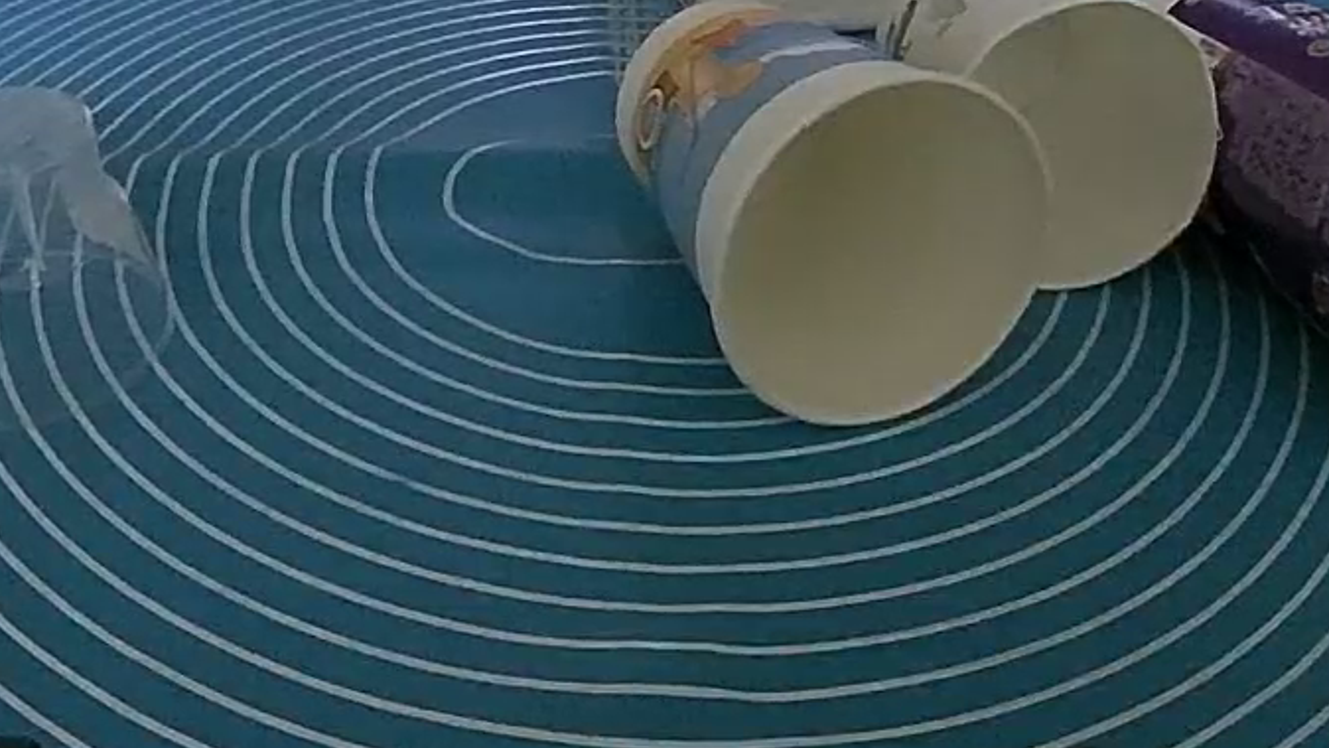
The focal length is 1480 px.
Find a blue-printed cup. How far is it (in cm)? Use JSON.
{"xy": [854, 206], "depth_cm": 25.4}
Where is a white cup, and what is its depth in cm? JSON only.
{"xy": [1107, 81], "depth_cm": 29.1}
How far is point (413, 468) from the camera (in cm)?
26.6
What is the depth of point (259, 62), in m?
0.402
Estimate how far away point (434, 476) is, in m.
0.264
